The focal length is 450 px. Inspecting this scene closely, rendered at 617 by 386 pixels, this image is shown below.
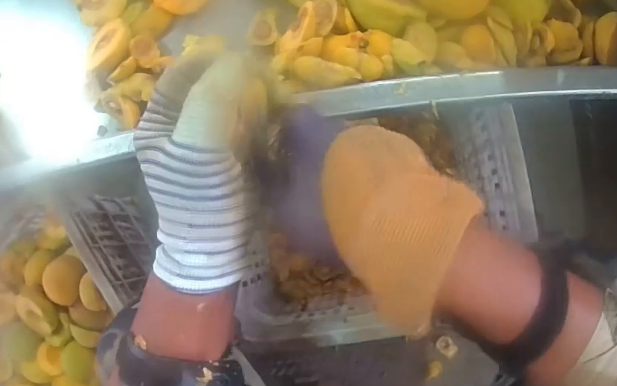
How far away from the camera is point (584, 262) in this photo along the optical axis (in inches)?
12.15

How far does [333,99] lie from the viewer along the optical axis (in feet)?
0.937

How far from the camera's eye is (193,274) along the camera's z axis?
0.232 m

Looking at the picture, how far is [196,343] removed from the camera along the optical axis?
24.2 cm

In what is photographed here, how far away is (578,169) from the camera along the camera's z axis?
713 millimetres

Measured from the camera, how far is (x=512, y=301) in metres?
0.203

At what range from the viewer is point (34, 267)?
54.2 cm

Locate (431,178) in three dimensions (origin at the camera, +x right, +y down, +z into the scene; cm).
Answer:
(6.4, -0.9, 22.4)

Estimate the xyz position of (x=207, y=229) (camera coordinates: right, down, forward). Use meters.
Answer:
(-0.053, 0.019, 0.227)

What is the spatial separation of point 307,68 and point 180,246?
152 mm

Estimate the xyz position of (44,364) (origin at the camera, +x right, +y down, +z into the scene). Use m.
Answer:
(-0.401, 0.257, 0.555)

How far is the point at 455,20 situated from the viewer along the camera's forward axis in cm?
30.8

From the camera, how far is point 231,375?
0.218 metres
